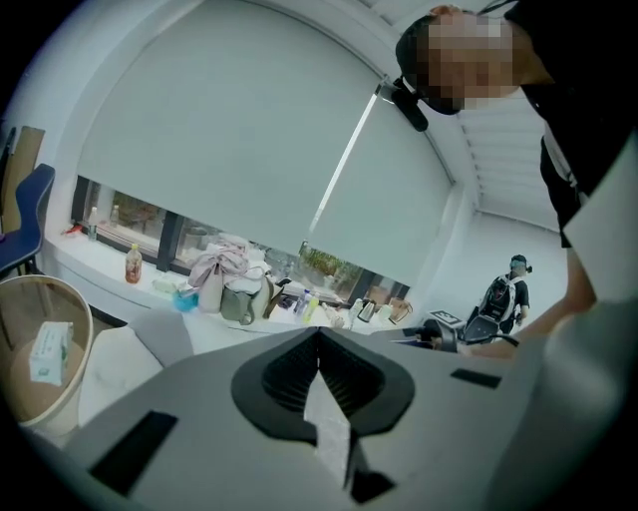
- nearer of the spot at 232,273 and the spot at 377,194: spot at 232,273
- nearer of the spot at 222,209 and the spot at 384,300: spot at 222,209
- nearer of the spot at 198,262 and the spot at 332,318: spot at 198,262
